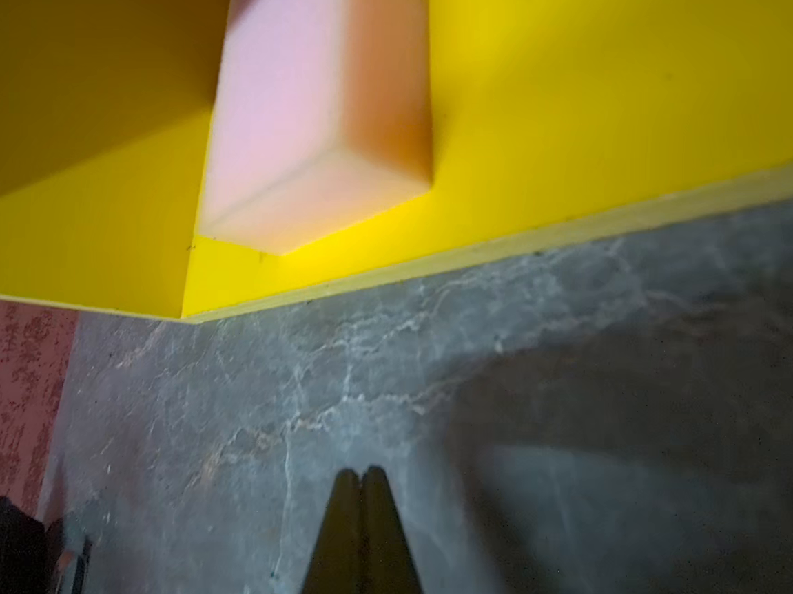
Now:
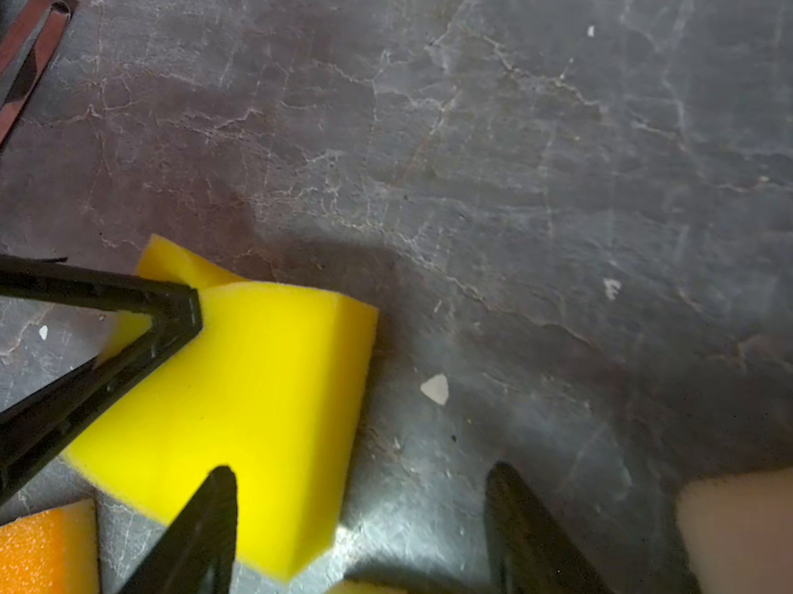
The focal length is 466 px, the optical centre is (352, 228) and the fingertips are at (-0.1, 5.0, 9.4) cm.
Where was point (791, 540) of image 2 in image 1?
out of view
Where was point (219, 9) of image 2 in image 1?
[152, 541]
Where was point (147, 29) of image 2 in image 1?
[120, 571]
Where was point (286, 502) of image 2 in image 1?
out of view
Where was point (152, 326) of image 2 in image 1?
out of view
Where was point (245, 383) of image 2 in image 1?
out of view
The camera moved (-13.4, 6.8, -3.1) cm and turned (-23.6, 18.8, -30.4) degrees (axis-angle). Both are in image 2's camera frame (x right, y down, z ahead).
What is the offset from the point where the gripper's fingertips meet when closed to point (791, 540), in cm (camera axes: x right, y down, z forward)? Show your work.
Same point in image 1: out of view, so can't triangulate
Estimated depth ≈ 10.2 cm
Right of the camera ≈ 9.7 cm
Down from the camera ≈ 6.4 cm
From the fingertips = (right, down, depth) - fingertips = (9.7, 6.4, 10.2) - (-0.1, 5.0, 9.4) = (9.8, 1.4, 0.8) cm
Is that point where the fingertips would close? no
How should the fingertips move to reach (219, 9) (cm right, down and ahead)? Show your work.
Same point in image 1: (152, 541)
Lens distortion: small
With the camera's turn undone = (152, 541) rotated by (23.6, -18.8, 30.4) degrees = (-125, 170)
Parallax in x = -125 - 219 = -344 px
Pixels from centre = -125 - 352 = -477 px
Depth = (focal length · move right - pixels from centre · move ahead) / parallax = (466 · (-13.4) - (-477) · (-3.1)) / (-344) = (-6244.4 - 1478.7) / (-344) = -7723.1 / (-344) = 22.5 cm
Right of the camera ≈ -6.4 cm
Down from the camera ≈ -9.9 cm
From the fingertips = (right, down, depth) - fingertips = (-6.4, -9.9, 22.5) - (-0.1, 5.0, 9.4) = (-6.3, -14.9, 13.1) cm
Is that point where the fingertips would close? no
